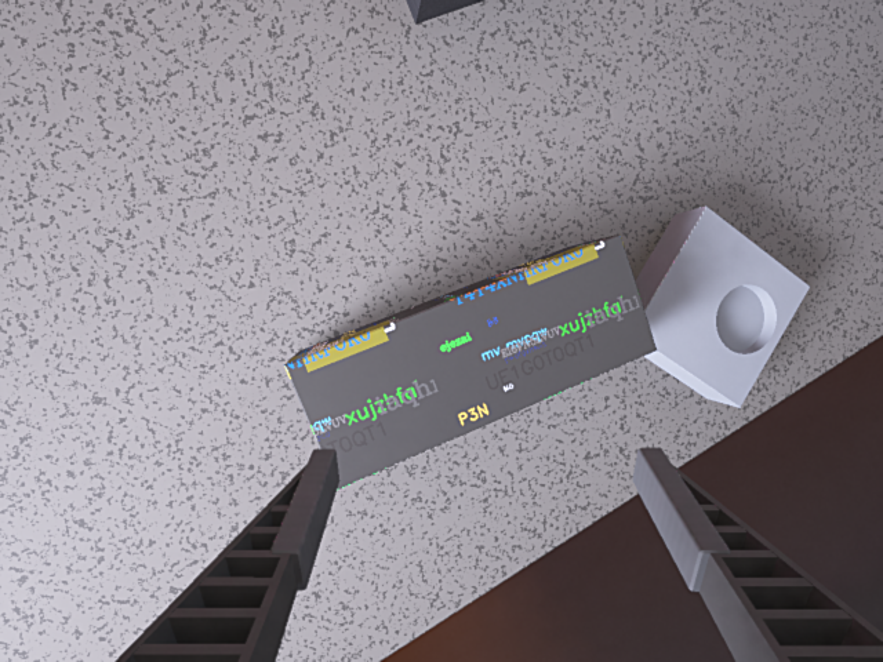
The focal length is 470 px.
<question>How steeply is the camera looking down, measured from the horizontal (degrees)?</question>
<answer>79</answer>
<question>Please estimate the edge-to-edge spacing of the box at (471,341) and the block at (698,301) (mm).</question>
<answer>7</answer>
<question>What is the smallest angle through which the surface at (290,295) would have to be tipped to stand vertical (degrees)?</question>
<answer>90</answer>
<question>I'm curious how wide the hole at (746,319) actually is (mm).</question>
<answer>46</answer>
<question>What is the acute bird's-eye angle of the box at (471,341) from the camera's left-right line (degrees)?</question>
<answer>21</answer>
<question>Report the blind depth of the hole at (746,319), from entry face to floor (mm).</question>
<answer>10</answer>
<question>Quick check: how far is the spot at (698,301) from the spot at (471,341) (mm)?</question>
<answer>162</answer>
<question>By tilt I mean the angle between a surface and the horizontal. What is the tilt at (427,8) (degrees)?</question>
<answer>90</answer>
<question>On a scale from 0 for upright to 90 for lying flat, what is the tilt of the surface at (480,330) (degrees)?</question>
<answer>90</answer>
